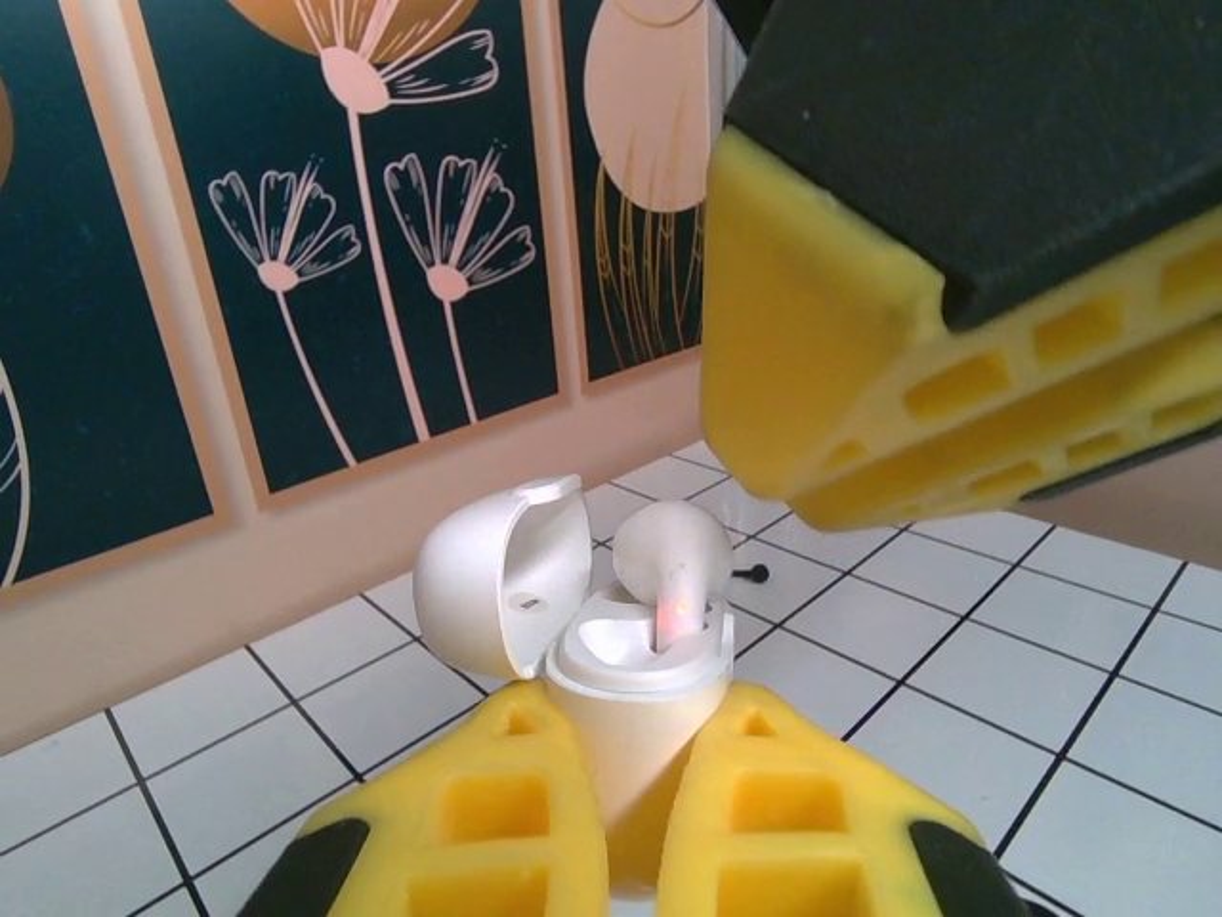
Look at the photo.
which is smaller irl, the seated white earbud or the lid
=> seated white earbud
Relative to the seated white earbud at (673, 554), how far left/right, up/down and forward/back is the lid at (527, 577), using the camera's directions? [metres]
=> 0.018 left, 0.002 down, 0.004 back
